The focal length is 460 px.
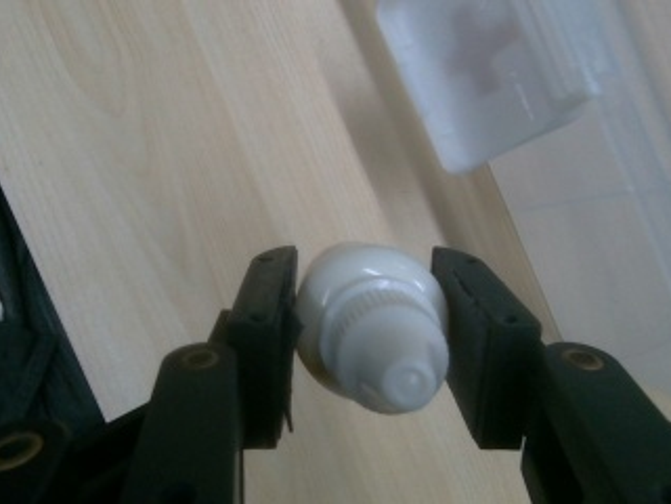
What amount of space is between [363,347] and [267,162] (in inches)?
6.09

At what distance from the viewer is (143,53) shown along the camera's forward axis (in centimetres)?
20.7

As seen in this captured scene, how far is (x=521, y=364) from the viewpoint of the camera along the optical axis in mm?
74

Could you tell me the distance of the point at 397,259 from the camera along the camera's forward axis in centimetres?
9.1

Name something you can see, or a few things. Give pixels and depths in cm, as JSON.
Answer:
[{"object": "ribbed screw cap", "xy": [374, 324], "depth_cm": 7.6}]

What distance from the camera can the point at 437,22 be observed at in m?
0.16

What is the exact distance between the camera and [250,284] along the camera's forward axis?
8.8 centimetres

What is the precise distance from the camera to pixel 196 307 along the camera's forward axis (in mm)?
213

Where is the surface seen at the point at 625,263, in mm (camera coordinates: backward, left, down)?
(-231, -145, 6)

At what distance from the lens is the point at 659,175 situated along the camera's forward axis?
0.23 metres

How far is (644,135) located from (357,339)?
22.6 centimetres

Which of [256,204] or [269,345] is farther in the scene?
[256,204]

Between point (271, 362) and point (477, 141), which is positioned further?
point (477, 141)

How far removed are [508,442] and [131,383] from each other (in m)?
0.19

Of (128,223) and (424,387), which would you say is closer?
(424,387)

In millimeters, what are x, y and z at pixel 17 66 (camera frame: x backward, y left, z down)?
(-202, 146, -85)

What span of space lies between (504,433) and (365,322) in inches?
1.19

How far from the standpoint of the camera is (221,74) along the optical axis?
0.689ft
